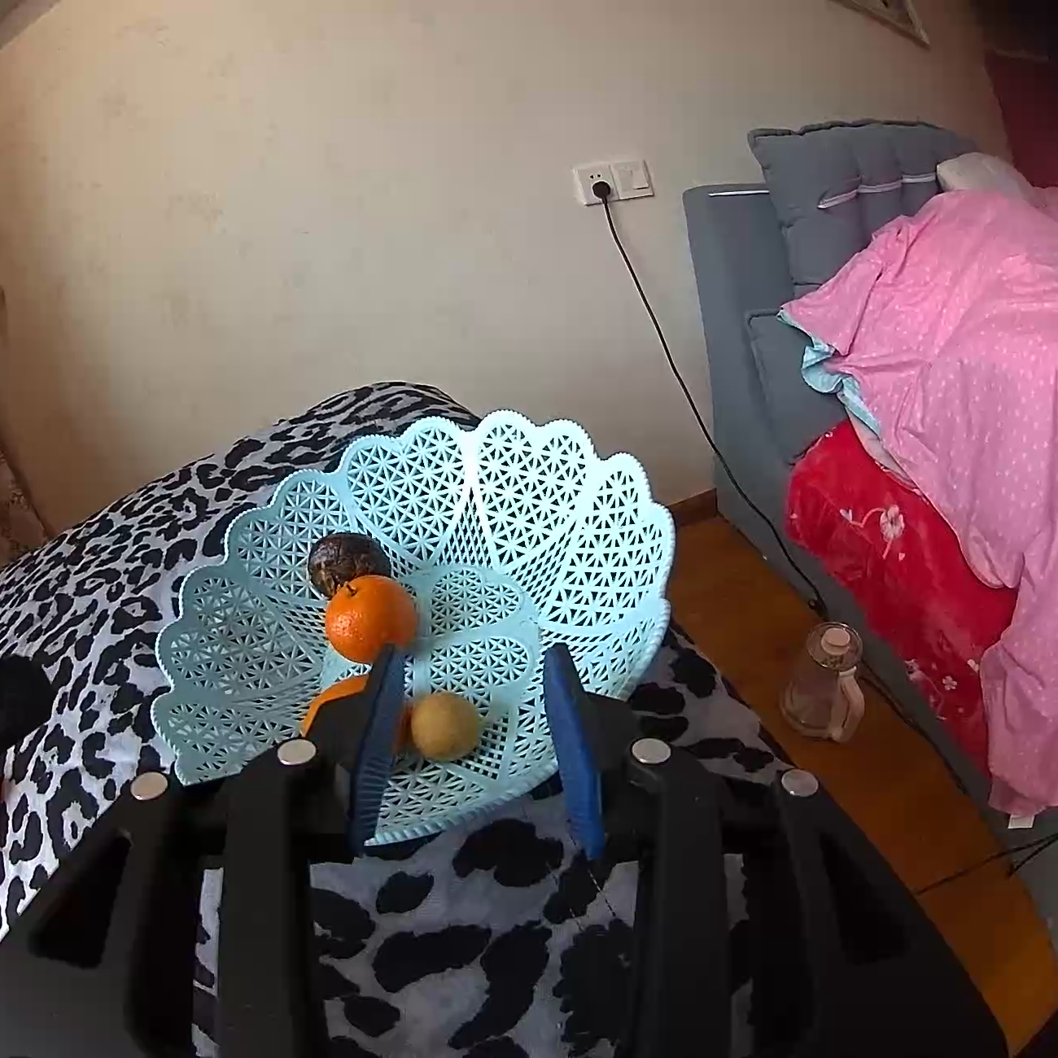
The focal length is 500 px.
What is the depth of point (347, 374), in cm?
97.5
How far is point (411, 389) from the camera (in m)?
0.505
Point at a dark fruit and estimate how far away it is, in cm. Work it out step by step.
Location: (341, 556)
Endpoints: (308, 574), (381, 547)
Size in pixels = sqrt((381 - 308)**2 + (574 - 547)**2) = 78 px
Physical size ~ 3.7 cm
Distance from the camera = focal length * physical size / size in pixels = 500 * 3.7 / 78 = 23.7 cm
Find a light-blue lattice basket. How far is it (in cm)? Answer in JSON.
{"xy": [522, 541], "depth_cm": 24.6}
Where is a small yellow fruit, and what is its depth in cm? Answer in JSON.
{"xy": [444, 721], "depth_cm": 16.3}
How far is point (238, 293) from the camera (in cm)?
84.5
